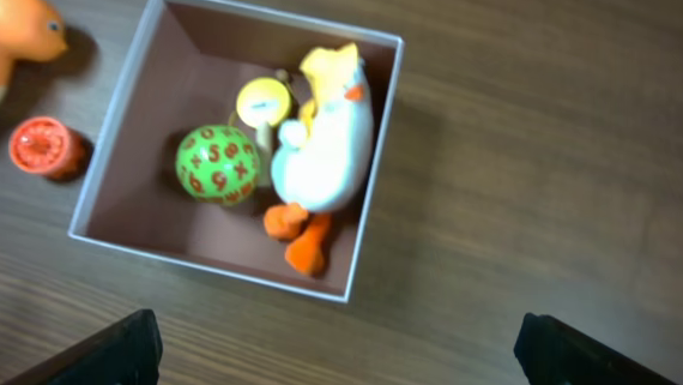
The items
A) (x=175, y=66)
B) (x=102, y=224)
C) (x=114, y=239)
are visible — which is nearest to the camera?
(x=102, y=224)

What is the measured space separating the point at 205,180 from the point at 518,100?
0.968 ft

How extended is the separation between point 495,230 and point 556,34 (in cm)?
21.3

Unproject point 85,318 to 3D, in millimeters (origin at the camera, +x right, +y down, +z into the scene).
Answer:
(-219, 108, 336)

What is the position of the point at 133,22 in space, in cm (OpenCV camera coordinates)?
(-20.8, -17.1, 38.8)

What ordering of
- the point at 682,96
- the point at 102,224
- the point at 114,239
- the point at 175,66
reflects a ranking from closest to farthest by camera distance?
the point at 102,224, the point at 114,239, the point at 175,66, the point at 682,96

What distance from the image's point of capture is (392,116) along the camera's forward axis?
36.8 centimetres

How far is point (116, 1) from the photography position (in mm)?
393

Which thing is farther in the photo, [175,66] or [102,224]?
[175,66]

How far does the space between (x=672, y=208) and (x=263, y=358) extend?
15.52 inches

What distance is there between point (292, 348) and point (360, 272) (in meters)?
0.085

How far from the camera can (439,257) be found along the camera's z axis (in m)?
0.344

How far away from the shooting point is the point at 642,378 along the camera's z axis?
62 mm

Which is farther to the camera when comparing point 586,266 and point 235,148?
point 586,266

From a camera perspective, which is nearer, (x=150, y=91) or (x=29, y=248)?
(x=150, y=91)

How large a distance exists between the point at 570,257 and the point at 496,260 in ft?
0.223

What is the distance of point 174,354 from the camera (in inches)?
13.02

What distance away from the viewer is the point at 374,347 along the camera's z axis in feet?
1.084

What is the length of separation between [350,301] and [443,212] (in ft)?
0.376

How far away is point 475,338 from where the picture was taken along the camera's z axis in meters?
0.331

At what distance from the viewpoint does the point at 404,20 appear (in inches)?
15.20

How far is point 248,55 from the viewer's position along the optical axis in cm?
36.0

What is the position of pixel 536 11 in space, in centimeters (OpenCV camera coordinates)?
(19.9, -18.5, 38.8)
